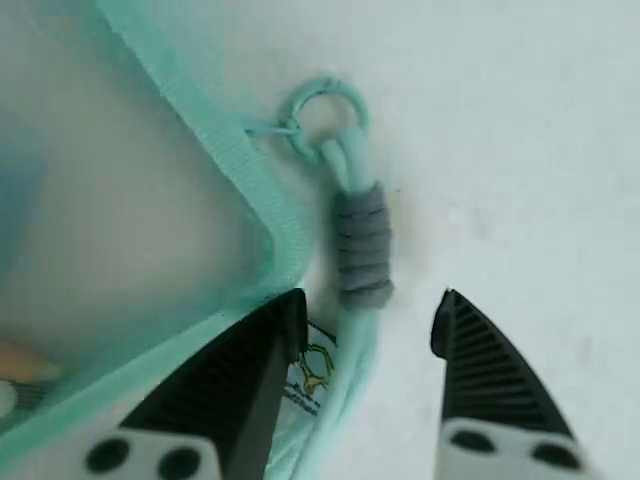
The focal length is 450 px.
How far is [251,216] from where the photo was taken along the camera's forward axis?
0.148 m

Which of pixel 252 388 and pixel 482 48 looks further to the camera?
pixel 482 48

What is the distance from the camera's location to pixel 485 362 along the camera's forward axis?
101 mm

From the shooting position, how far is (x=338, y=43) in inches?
5.19

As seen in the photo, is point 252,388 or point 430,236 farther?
point 430,236

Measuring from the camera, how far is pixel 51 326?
15.5cm

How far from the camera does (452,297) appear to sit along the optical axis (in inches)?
5.01

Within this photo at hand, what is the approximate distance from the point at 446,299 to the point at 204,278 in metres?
0.080

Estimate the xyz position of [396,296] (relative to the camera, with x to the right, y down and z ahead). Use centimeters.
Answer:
(2.4, 2.0, 15.7)

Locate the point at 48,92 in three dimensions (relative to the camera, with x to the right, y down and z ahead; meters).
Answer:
(-0.081, -0.043, 0.131)

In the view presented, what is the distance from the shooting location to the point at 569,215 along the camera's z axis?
150mm

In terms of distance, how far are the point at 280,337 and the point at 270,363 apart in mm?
11

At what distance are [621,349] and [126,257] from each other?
178 mm

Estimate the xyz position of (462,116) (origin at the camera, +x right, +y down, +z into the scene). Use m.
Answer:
(0.041, -0.038, 0.139)

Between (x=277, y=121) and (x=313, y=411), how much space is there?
102 mm

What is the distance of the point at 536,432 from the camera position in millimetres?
81

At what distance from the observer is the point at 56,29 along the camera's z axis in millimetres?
128

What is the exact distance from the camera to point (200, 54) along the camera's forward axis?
0.134 m

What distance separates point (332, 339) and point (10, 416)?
0.119 meters

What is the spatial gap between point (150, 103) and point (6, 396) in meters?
0.114

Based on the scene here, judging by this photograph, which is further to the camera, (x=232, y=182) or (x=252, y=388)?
(x=232, y=182)
